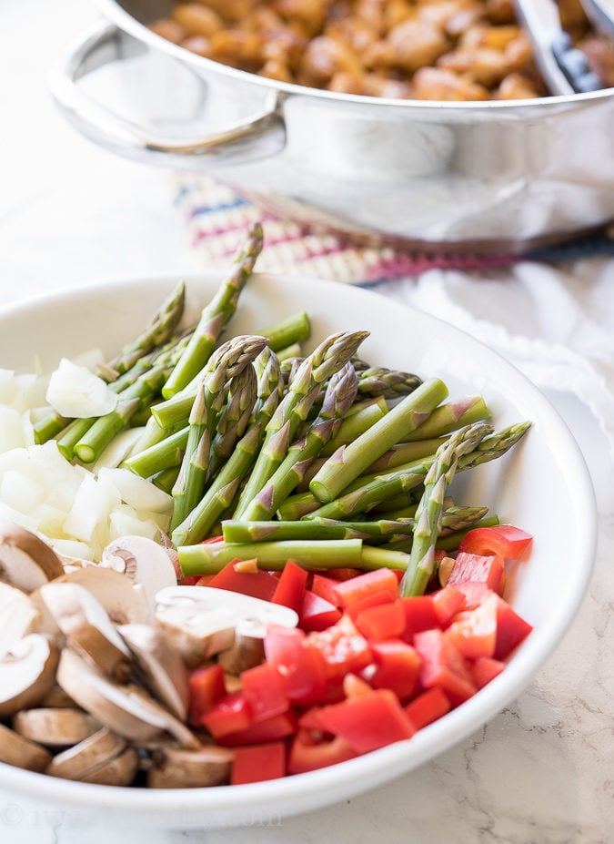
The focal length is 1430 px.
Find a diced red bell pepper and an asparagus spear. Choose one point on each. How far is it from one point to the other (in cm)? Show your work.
Diced red bell pepper: at (367, 720), depth ≈ 40.0 cm
Asparagus spear: at (236, 458), depth ≈ 50.5 cm
Offset across the image ≈ 8.2 cm
Depth offset = 50.5 - 40.0 = 10.5 cm
Distance = √(offset across the image² + depth offset²) = √(8.2² + 10.5²) = 13.3 cm
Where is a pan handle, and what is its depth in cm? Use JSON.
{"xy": [143, 138], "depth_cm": 58.3}
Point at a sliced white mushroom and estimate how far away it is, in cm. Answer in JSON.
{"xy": [213, 619], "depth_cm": 42.8}
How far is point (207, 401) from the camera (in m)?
0.505
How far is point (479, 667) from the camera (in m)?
0.424
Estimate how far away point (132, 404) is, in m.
0.535
